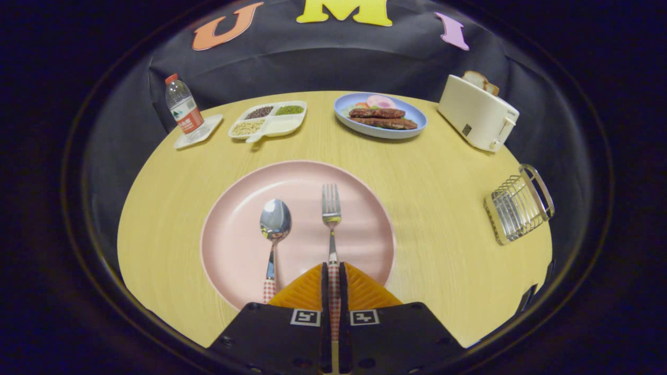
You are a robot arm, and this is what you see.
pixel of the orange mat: no orange mat in view
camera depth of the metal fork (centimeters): 18
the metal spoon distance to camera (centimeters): 17
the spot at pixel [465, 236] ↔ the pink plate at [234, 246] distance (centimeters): 28
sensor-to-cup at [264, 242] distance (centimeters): no cup in view
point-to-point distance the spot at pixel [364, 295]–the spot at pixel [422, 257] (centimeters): 11
